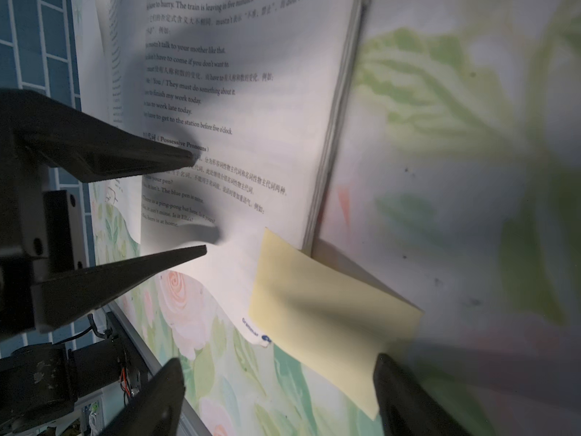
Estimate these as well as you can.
Is it the case that the spot at (413,104) lies farther from the camera than the spot at (294,250)? Answer yes or no.
no
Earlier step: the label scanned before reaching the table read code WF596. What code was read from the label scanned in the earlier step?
WF596
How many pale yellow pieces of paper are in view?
One
The spot at (11,142) or the tablecloth at (305,389), which one's closer?
spot at (11,142)
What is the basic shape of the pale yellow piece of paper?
Four-sided, roughly rectangular
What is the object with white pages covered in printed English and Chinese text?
A book
What's the distance from my viewpoint to the note at (334,307), in millimetres? Leave out the unit.
111
